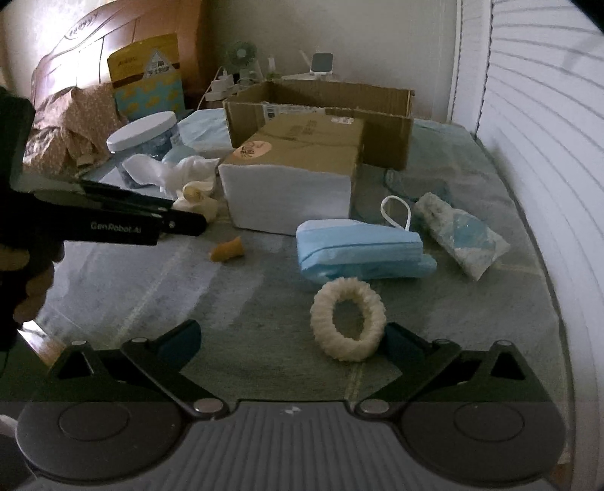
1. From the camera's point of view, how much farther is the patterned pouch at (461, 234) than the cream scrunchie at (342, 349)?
3.3 centimetres
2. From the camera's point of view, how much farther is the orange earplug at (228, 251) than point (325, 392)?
6.7 centimetres
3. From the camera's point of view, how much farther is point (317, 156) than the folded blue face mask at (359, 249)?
3.1 centimetres
